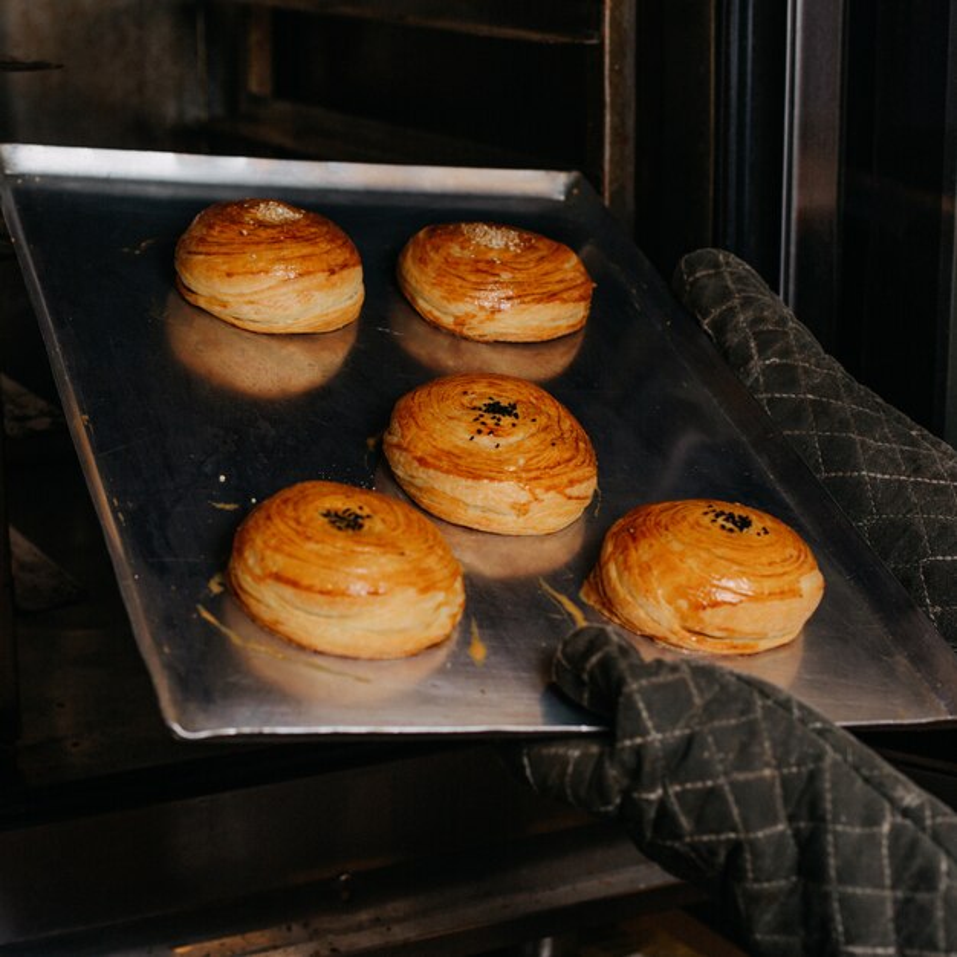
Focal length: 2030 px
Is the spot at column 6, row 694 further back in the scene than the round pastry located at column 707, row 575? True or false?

true

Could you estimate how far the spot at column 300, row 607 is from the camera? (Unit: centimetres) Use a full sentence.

The distance between the lens and the spot at column 300, row 607 is 87.7 cm.

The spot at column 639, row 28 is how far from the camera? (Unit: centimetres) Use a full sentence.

Along the camera's viewing axis, the spot at column 639, row 28 is 119.7 cm out.

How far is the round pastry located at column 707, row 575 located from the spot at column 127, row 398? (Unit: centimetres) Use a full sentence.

distance from the round pastry located at column 707, row 575 to the spot at column 127, row 398 is roughly 29.3 cm

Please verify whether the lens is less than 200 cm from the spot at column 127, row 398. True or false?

true

